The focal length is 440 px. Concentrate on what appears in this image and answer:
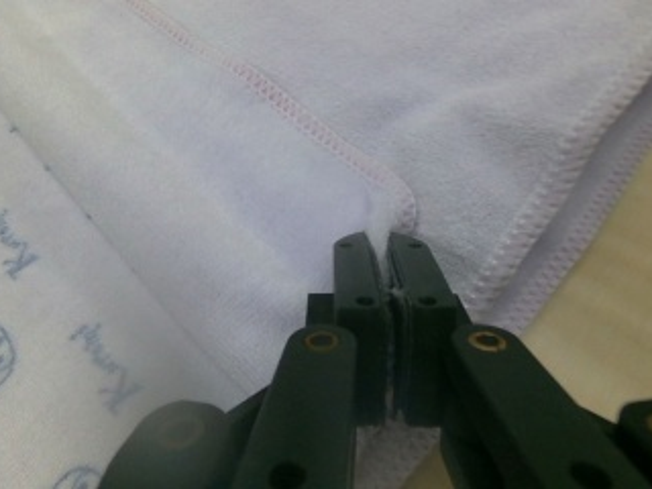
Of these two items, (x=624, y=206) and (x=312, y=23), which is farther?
(x=312, y=23)

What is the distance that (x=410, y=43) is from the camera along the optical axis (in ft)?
0.479

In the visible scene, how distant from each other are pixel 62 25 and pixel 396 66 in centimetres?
15.3

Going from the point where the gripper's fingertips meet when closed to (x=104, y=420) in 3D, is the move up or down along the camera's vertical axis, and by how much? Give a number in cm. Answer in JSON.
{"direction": "down", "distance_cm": 3.4}

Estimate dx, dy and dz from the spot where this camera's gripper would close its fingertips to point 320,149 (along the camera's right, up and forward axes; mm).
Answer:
(-13, 35, 23)

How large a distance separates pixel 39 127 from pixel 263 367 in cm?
14.0

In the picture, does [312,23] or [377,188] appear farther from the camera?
[312,23]

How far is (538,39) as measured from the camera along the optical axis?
126mm

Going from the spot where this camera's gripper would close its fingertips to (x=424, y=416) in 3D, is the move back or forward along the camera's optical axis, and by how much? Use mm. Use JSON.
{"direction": "back", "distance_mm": 35}

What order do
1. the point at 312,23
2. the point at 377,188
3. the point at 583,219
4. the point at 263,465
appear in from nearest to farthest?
the point at 263,465 < the point at 583,219 < the point at 377,188 < the point at 312,23

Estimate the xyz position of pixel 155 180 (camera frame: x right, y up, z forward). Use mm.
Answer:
(-54, 21, 143)

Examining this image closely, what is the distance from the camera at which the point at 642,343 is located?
10.2cm

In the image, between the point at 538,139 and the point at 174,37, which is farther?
the point at 174,37

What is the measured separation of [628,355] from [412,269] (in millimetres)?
60

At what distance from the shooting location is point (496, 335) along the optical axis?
71 mm

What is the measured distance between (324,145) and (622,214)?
0.269 ft

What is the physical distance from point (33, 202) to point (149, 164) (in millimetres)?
45

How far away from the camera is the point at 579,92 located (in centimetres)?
10.7

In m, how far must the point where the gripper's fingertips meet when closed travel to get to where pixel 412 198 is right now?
0.021

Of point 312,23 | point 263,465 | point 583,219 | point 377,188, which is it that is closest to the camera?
point 263,465

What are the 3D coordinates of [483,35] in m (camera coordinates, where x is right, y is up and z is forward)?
(0.050, 0.066, 0.137)

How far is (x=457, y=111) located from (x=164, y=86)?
0.112 meters

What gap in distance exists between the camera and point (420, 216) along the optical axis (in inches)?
4.33

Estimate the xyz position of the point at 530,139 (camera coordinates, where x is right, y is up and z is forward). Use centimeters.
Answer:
(4.9, 2.5, 10.4)

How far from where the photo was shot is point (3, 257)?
141mm

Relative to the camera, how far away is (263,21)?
172mm

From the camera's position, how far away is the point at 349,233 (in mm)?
114
